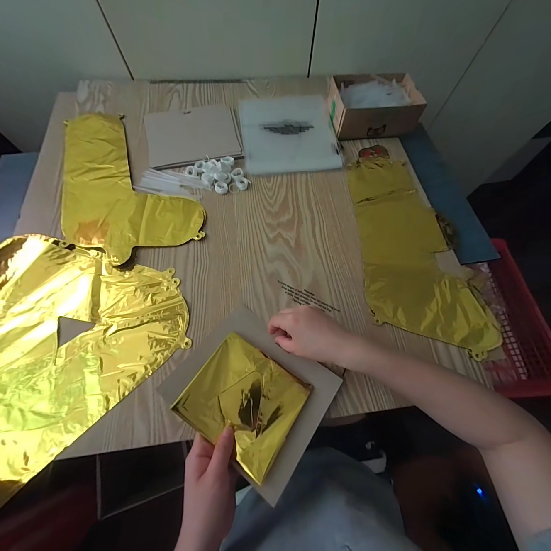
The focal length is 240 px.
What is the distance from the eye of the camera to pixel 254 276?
41.6 centimetres

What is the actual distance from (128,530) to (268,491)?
1.328m

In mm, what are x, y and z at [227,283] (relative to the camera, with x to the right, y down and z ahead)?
(-82, 13, 410)

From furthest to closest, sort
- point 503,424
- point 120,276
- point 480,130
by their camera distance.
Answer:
point 480,130, point 120,276, point 503,424

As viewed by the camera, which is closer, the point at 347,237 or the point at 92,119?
the point at 347,237

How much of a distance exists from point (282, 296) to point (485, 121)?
1.405m

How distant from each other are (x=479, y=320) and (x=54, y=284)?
0.701 metres

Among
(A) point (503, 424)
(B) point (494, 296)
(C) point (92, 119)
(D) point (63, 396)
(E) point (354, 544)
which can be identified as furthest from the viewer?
(B) point (494, 296)

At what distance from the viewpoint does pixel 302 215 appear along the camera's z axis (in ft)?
1.551

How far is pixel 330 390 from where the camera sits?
331 mm

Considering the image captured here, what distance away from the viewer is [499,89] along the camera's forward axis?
1022mm

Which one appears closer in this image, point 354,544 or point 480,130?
point 354,544

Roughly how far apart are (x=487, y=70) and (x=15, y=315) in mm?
1752

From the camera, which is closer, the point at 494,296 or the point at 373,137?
the point at 373,137

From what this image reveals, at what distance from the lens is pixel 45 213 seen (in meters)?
0.455

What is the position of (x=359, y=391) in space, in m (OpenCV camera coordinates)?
(0.122, 0.169, 0.347)

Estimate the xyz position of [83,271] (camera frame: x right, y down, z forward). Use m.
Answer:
(-0.337, -0.006, 0.417)

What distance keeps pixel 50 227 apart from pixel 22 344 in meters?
0.215

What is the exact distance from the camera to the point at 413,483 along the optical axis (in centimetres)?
63.4

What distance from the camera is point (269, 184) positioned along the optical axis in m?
0.503

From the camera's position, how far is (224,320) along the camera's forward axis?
38.2 centimetres

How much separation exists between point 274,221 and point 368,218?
0.187 m

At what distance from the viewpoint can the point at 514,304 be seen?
759mm
